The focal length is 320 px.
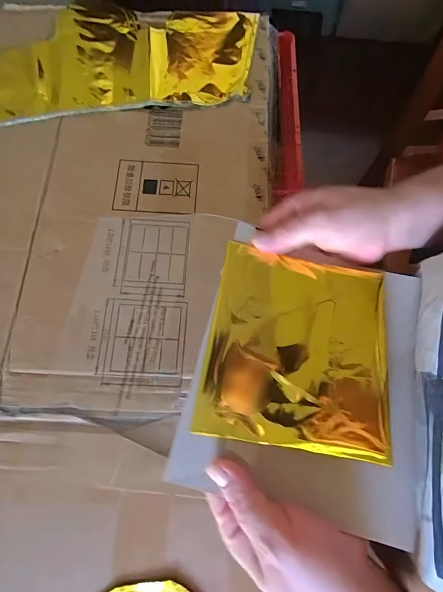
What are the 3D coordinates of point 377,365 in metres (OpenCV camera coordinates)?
(0.115, 0.050, 0.236)

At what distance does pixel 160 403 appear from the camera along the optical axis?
30.1 cm

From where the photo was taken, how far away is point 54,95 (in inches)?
15.37

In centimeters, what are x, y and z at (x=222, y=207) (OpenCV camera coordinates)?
(0.2, -10.0, 35.7)

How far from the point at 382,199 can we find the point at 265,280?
0.347 feet

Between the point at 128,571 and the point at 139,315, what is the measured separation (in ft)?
0.68

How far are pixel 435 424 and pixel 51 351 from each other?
1.022 feet

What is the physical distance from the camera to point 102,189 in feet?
1.17

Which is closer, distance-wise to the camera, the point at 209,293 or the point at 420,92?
the point at 209,293

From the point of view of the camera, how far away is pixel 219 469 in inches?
8.03

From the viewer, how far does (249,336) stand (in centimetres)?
24.2

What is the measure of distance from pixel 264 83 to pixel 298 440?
0.41m

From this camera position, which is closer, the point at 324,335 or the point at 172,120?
the point at 324,335

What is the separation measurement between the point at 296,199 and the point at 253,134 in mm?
173

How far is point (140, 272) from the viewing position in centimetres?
33.4

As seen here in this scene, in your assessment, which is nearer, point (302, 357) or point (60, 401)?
point (302, 357)

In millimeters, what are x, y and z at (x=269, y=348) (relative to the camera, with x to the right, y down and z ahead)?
(36, 38, 239)

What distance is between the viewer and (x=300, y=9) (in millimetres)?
1520

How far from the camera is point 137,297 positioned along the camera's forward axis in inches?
12.84

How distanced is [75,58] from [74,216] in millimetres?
232

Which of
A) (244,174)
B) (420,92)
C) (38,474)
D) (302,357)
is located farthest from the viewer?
(420,92)

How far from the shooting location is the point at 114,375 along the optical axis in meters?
0.31

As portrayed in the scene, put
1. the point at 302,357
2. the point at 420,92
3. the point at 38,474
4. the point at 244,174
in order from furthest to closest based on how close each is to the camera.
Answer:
the point at 420,92 > the point at 244,174 > the point at 38,474 > the point at 302,357
